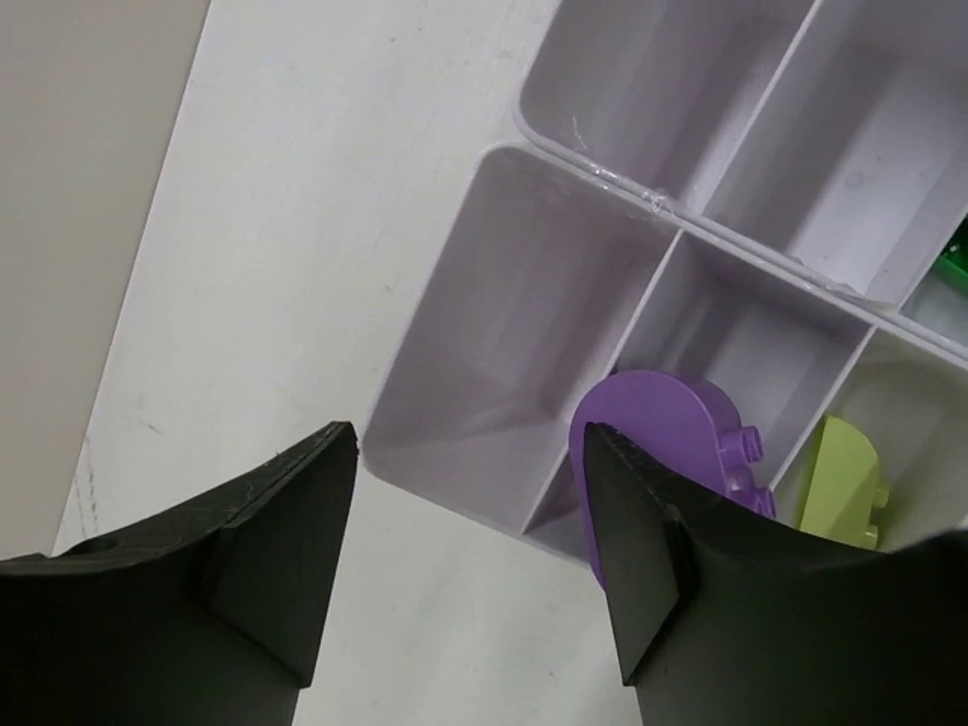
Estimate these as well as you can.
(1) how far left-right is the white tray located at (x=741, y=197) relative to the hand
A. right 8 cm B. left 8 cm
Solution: A. right 8 cm
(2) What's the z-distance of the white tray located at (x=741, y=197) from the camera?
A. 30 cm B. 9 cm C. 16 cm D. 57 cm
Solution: C. 16 cm
